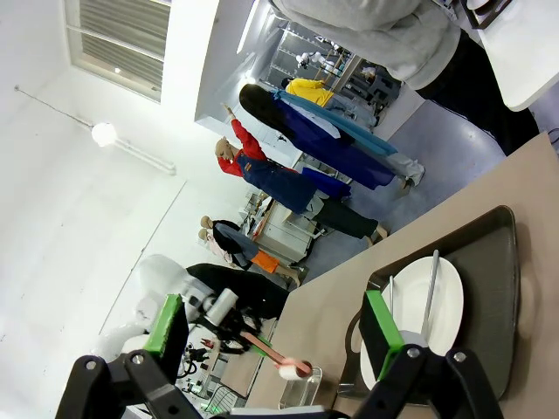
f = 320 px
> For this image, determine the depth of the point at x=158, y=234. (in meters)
4.884 meters.
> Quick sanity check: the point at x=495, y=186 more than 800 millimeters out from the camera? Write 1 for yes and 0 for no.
0
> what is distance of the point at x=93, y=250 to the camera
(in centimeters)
421.3 centimeters.
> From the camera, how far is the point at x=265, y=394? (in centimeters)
97.4 centimeters.
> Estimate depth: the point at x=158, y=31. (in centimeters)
338.4 centimeters.
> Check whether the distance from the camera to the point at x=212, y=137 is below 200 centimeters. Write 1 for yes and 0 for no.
0
